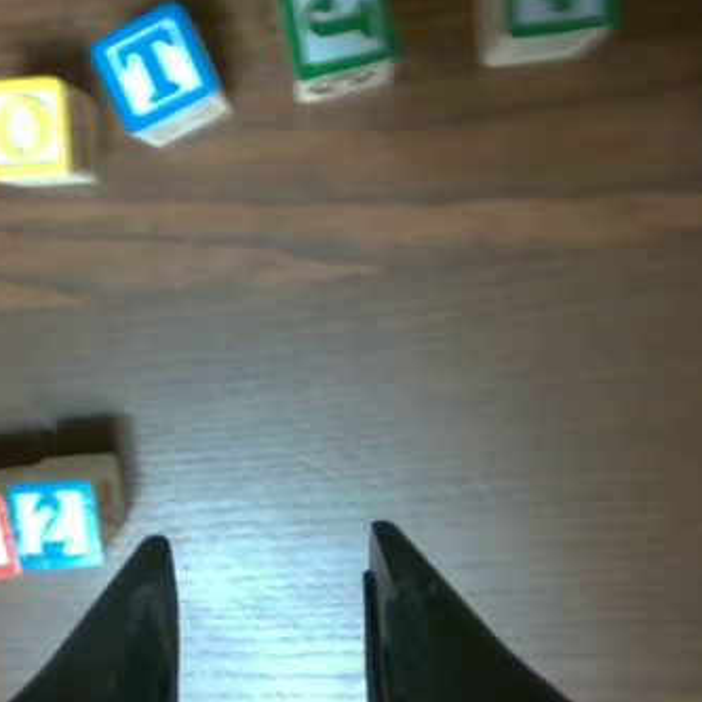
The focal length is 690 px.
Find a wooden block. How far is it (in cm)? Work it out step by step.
Location: (32, 117)
Edge pixels: (30, 79), (37, 184)
Apparent size = sqrt((37 - 30)^2 + (184 - 79)^2) = 105 px
True size ≈ 3.2 cm
Distance from the camera = focal length * true size / apparent size = 690 * 3.2 / 105 = 21.0 cm
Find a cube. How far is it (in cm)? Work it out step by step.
Location: (547, 3)
Edge pixels: (477, 14), (616, 14)
Apparent size = 616 - 477 = 139 px
True size ≈ 4.0 cm
Distance from the camera = focal length * true size / apparent size = 690 * 4.0 / 139 = 19.9 cm
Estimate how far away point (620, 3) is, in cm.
21.7
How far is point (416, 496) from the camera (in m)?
0.24
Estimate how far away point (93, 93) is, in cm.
23.9
